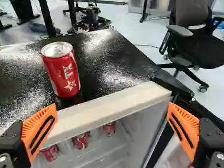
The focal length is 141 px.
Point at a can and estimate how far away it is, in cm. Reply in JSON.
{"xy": [61, 70], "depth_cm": 25.1}
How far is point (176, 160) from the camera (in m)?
0.322
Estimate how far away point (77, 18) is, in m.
2.831
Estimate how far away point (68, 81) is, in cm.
27.1
